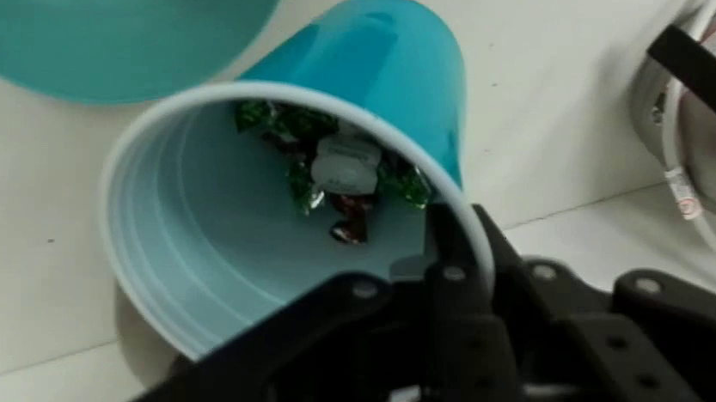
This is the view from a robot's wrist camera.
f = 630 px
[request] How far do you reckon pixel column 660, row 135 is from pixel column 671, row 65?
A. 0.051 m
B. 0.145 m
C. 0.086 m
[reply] C. 0.086 m
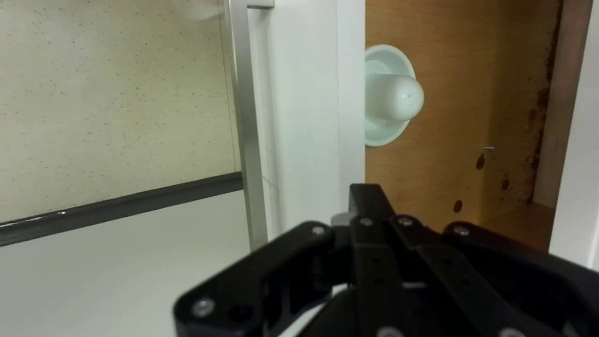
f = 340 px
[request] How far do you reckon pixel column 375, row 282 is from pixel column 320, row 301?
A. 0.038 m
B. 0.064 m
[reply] A. 0.038 m
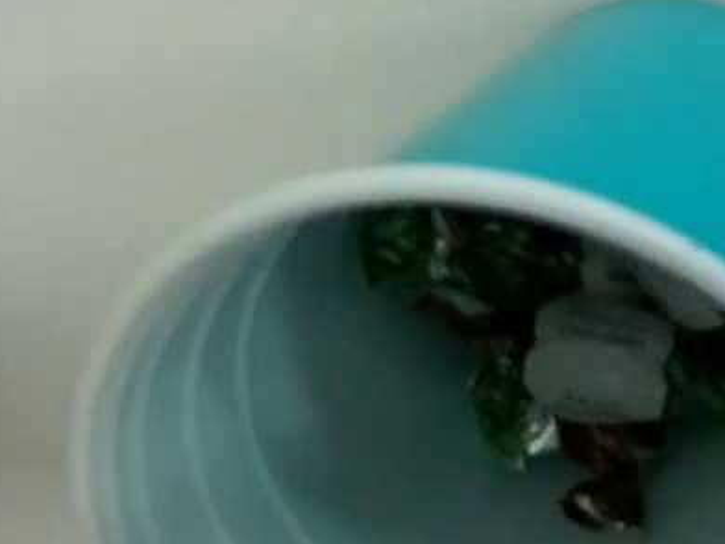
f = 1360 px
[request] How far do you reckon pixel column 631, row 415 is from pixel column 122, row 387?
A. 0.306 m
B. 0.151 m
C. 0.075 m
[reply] C. 0.075 m
